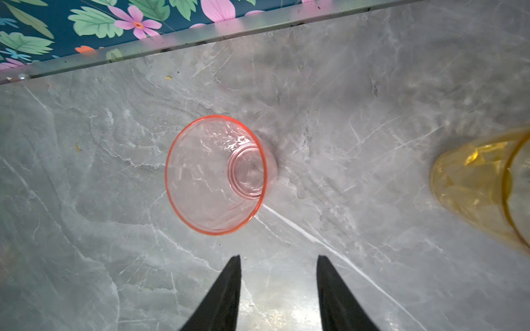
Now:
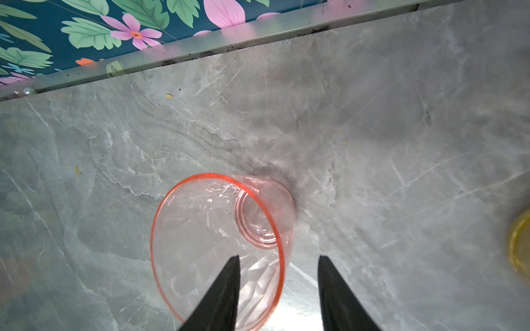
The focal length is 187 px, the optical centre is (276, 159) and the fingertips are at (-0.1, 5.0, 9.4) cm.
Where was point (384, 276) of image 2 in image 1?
[346, 213]
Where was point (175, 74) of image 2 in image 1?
[174, 59]
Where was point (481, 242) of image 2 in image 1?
[413, 180]
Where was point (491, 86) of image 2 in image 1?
[417, 66]
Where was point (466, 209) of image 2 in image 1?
[402, 156]
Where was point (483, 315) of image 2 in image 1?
[416, 233]
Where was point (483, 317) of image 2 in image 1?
[416, 235]
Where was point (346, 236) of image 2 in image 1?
[317, 185]
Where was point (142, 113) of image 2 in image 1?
[143, 93]
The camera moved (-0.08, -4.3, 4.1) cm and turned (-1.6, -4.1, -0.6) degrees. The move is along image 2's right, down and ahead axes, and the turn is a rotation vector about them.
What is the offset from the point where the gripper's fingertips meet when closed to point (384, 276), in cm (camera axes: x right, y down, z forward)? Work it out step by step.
In image 1: (346, 213)
Lens distortion: small
Without the rotation = (346, 213) rotated by (1.6, 4.1, 0.6) degrees = (361, 210)
Parallax in y = 210 - 276 = -66 px
Pixels from centre = 210 - 159 = 51 px
Depth = (focal length * move down - pixels from centre * move ahead) / parallax = (187 * (-4.3) - 51 * 4.1) / (-66) = (-804.1 - 209.1) / (-66) = -1013.2 / (-66) = 15.4 cm
Right of the camera ~ 8.9 cm
Down from the camera ~ 9.1 cm
Offset = (right, down, depth) - fingertips = (8.9, 9.1, 15.4) - (-0.1, 5.0, 9.4) = (9.0, 4.1, 6.0) cm
Is that point where the fingertips would close? no
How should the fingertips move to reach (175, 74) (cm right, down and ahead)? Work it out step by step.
In image 1: (174, 59)
Lens distortion: small, but non-square pixels can throw off triangulation
Estimated depth ~ 22.2 cm
Right of the camera ~ -12.2 cm
Down from the camera ~ -9.7 cm
Offset = (right, down, depth) - fingertips = (-12.2, -9.7, 22.2) - (-0.1, 5.0, 9.4) = (-12.1, -14.7, 12.8) cm
Is that point where the fingertips would close? no
